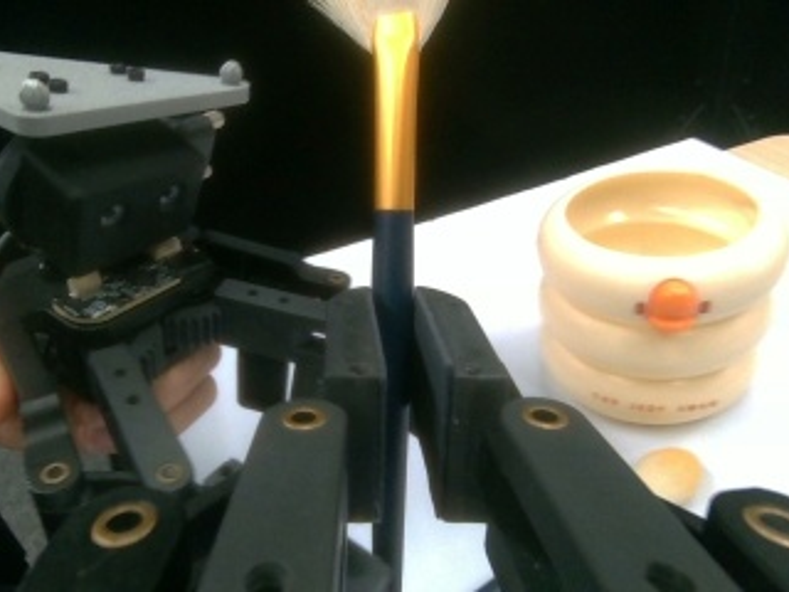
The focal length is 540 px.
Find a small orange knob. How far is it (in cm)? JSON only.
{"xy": [674, 304], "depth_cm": 21.0}
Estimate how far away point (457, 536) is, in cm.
24.7
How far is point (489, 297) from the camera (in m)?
0.37
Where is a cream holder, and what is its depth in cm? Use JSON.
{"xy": [664, 339], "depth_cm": 22.9}
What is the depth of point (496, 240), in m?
0.42
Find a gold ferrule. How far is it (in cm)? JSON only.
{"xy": [395, 38], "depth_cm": 8.5}
